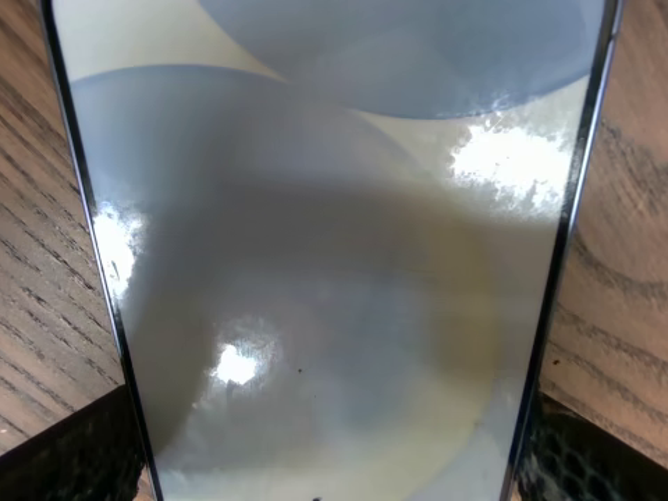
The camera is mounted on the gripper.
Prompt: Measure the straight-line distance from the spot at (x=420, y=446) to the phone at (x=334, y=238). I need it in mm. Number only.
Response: 44

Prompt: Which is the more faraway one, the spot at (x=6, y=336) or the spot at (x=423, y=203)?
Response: spot at (x=6, y=336)

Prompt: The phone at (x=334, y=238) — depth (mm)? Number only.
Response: 70

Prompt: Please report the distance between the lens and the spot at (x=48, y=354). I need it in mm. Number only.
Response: 91

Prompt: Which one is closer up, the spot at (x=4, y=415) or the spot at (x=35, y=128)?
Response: spot at (x=35, y=128)

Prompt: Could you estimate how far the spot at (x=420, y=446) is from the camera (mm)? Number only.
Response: 84

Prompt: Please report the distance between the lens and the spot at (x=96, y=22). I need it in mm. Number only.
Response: 62

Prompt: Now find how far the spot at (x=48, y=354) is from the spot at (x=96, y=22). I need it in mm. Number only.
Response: 65

